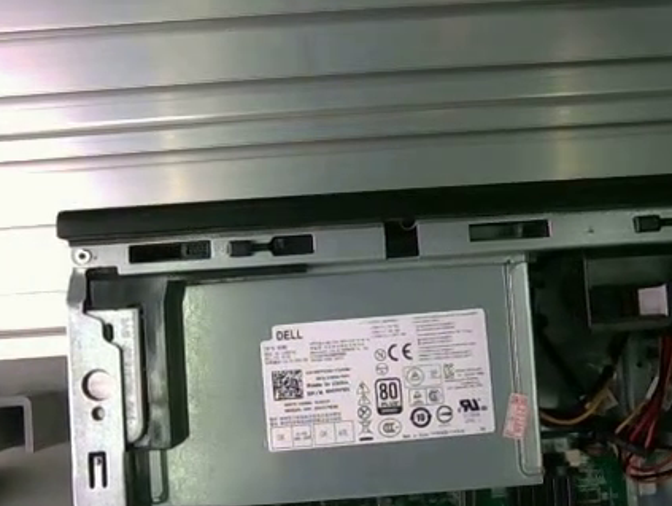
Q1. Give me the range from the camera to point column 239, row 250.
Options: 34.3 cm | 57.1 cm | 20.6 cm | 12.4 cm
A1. 20.6 cm

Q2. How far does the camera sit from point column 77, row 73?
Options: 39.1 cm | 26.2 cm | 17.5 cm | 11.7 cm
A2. 39.1 cm

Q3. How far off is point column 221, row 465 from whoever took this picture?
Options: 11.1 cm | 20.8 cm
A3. 20.8 cm

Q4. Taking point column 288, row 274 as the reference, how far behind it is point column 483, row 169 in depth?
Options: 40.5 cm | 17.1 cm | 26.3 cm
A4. 17.1 cm

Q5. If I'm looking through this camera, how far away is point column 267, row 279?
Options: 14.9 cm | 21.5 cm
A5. 21.5 cm

